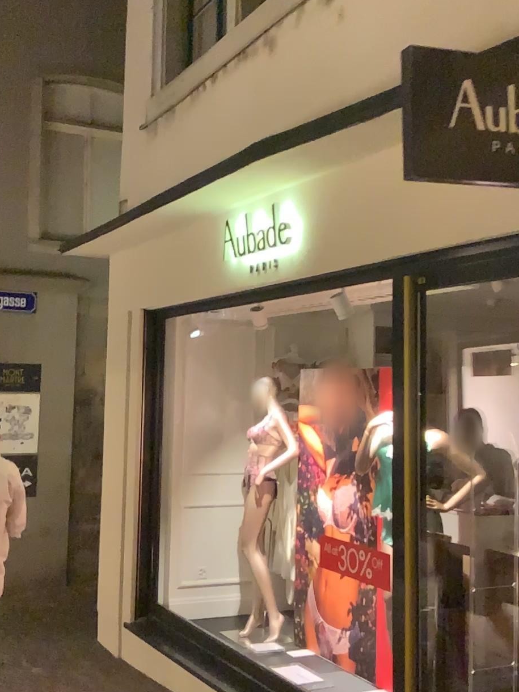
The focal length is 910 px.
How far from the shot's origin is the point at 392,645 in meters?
3.88

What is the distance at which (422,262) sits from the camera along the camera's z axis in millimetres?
3793

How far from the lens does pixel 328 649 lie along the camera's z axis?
4640 millimetres

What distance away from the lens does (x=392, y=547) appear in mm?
3962

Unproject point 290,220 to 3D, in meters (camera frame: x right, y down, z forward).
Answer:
(0.16, -0.64, 4.62)

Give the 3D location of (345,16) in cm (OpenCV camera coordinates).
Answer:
(41, -155, 420)

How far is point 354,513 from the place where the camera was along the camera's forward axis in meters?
4.62

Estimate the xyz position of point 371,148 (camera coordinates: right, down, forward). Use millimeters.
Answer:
(469, -830, 3768)

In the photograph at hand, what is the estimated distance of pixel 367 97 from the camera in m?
3.84

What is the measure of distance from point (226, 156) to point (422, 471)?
5.99 ft

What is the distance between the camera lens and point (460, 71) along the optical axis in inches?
99.8

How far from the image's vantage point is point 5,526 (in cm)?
444

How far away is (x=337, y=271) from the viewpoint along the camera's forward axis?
4209 millimetres
